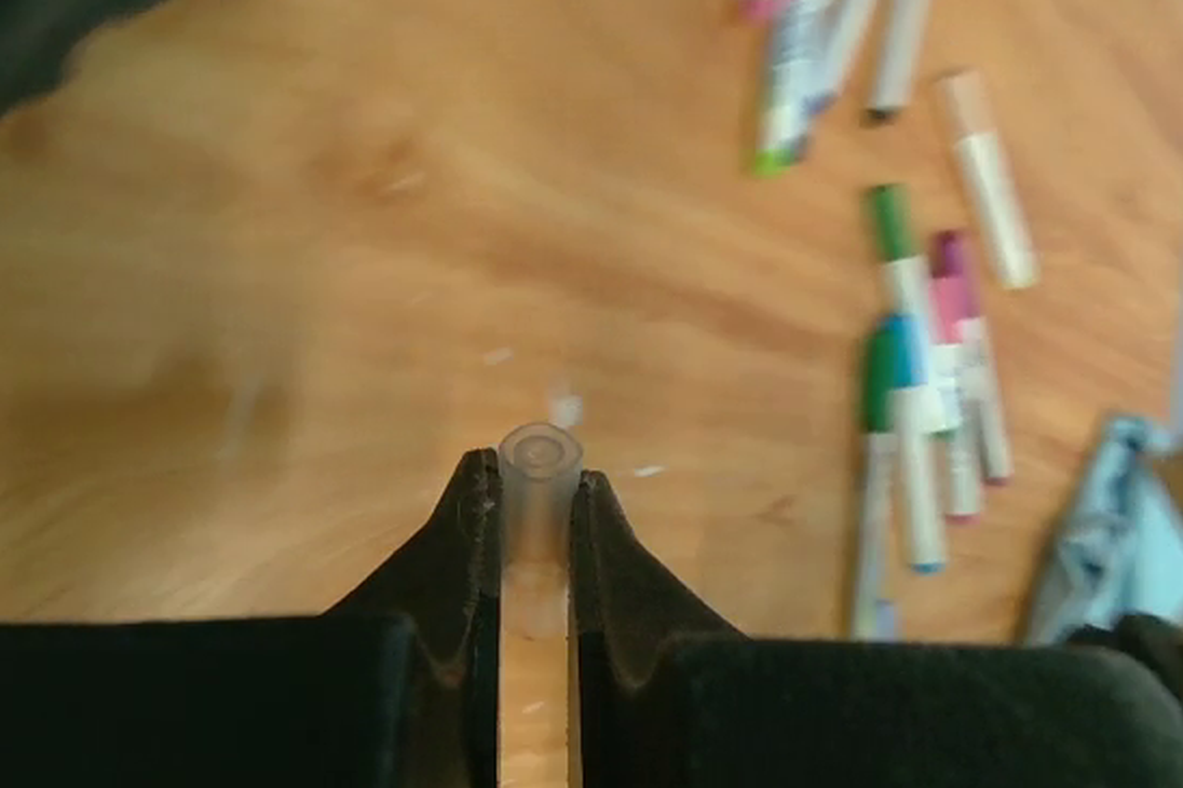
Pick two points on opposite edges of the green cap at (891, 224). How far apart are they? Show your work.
True span ≈ 2.9 cm
Edges: (884, 187), (898, 257)
Span in pixels = √((898 − 884)² + (257 − 187)²) = 71 px
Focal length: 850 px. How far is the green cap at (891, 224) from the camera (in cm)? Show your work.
Distance from the camera = focal length × true span ÷ span in pixels = 850 × 2.9 ÷ 71 = 34.7 cm
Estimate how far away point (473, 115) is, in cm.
21.6
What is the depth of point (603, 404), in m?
0.253
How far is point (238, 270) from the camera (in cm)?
18.0
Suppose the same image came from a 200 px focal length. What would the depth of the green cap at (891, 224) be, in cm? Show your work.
Distance from the camera = focal length × true span ÷ span in pixels = 200 × 2.9 ÷ 71 = 8.2 cm
